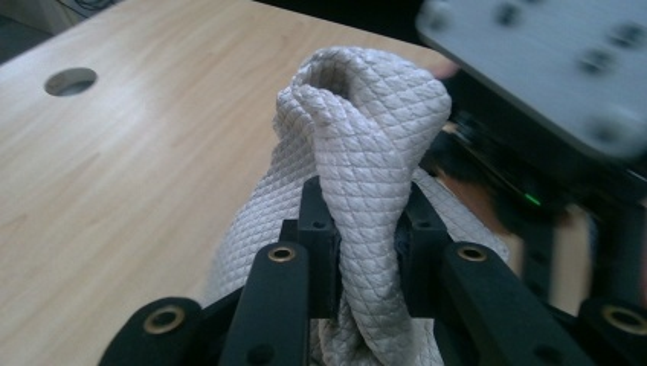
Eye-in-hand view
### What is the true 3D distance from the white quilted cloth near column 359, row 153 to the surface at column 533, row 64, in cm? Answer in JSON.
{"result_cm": 4.2}

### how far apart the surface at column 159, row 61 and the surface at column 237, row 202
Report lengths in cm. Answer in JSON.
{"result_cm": 22.1}

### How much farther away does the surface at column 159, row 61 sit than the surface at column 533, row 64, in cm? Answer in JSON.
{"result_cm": 30.8}

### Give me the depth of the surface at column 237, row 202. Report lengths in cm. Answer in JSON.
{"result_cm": 27.2}

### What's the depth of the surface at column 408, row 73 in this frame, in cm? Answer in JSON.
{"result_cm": 8.4}

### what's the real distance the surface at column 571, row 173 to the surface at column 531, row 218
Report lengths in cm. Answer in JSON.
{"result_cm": 3.6}

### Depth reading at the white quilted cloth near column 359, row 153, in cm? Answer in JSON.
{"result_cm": 8.3}

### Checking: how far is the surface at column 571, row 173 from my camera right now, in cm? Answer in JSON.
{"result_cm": 7.9}

